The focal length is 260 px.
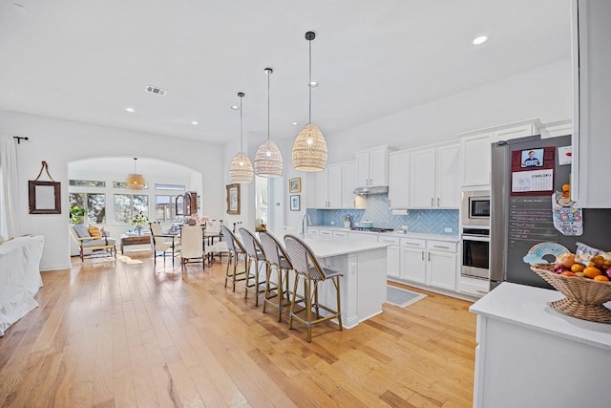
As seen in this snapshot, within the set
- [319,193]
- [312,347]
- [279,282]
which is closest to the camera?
[312,347]

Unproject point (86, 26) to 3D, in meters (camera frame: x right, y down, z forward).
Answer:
(-2.20, -1.78, 2.60)

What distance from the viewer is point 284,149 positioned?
689 cm

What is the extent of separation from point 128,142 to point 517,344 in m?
7.44

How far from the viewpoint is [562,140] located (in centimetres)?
140

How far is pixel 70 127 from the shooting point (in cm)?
553

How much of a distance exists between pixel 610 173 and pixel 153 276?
585 cm

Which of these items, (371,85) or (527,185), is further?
(371,85)

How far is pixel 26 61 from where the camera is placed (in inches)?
127

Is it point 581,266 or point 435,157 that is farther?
point 435,157

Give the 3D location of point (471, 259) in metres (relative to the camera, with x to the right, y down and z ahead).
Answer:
(2.24, 0.75, 3.50)

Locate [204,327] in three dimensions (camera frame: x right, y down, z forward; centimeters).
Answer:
(-110, 135, 284)

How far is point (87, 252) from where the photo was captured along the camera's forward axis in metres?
7.09

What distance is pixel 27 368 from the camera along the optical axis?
212cm

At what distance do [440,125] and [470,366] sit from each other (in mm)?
3571

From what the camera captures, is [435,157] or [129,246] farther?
[129,246]

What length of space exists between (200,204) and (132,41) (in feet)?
16.7

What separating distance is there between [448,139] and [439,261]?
1976 mm

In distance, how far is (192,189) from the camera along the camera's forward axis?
9375 millimetres

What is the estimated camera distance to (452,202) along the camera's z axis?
3939 millimetres

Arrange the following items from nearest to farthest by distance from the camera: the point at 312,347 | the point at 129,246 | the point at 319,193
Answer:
the point at 312,347 < the point at 319,193 < the point at 129,246

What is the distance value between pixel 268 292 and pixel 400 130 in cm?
374

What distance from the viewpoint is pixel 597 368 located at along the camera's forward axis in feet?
3.09
